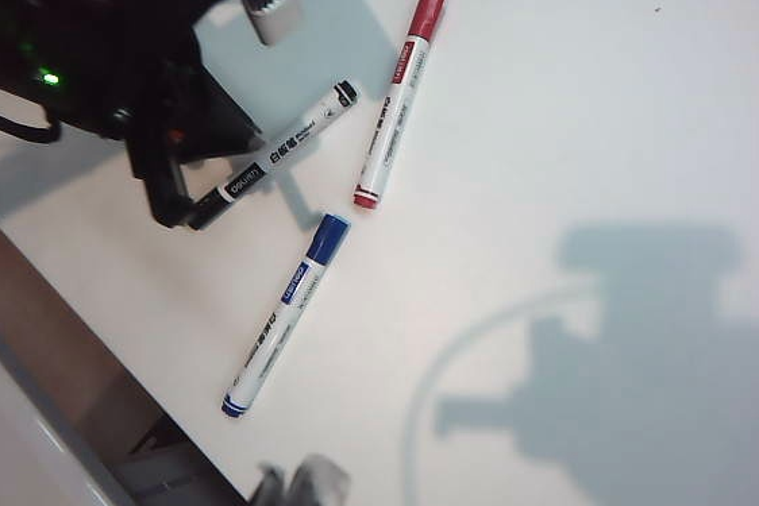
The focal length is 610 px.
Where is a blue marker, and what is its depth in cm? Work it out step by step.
Position in the image: (332, 228)
Endpoints: (230, 415), (339, 217)
Size in the image = sqrt((339 - 230)^2 + (415 - 217)^2) = 226 px
Physical size: about 14.5 cm
Depth = focal length * physical size / size in the image = 610 * 14.5 / 226 = 39.1 cm
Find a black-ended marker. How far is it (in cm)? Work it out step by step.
Position in the image: (273, 155)
Endpoints: (189, 225), (353, 89)
Size in the image = sqrt((353 - 189)^2 + (225 - 89)^2) = 213 px
Physical size: about 14.4 cm
Depth = focal length * physical size / size in the image = 610 * 14.4 / 213 = 41.2 cm
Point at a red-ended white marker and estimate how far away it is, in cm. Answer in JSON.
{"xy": [413, 54], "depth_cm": 39.1}
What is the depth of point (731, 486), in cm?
33.4
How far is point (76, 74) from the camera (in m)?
0.265
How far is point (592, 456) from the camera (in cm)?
35.2
